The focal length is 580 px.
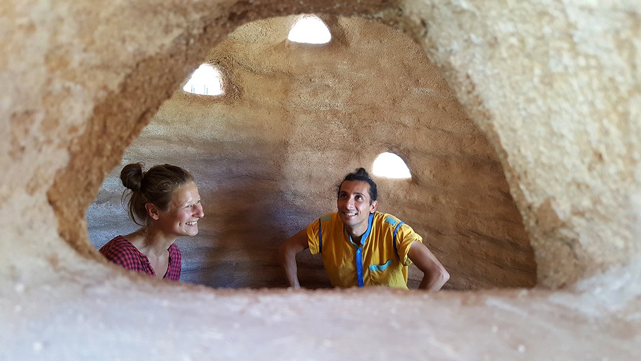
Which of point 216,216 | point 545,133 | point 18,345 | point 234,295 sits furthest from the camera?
point 216,216

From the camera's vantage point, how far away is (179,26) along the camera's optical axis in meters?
1.55

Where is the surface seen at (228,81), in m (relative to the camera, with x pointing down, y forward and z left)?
(-0.59, 3.43, 0.54)

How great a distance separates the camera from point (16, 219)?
1.34 meters

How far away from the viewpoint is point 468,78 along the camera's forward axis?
1694mm

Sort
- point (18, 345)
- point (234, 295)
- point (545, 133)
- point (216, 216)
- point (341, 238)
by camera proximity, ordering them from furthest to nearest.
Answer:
point (216, 216)
point (341, 238)
point (545, 133)
point (234, 295)
point (18, 345)

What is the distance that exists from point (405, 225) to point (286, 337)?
1717 mm

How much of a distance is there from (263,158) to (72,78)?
216 centimetres

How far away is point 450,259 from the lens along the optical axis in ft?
11.2

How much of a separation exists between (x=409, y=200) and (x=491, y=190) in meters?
0.52

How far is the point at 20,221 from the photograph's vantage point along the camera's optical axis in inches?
52.9

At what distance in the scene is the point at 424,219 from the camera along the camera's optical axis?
348 centimetres

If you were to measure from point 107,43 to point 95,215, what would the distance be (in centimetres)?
203

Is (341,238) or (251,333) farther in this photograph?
(341,238)

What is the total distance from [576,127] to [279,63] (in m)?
2.23

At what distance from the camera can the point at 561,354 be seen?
104 cm

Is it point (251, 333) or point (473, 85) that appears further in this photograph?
point (473, 85)

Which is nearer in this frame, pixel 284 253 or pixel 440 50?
pixel 440 50

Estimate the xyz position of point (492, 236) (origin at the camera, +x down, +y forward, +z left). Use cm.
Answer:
(31, 323, -95)

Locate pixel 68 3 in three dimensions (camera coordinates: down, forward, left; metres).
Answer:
(-0.38, 1.26, 0.55)

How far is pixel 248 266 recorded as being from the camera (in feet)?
12.0

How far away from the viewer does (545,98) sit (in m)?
1.48

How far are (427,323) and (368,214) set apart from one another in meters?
1.64
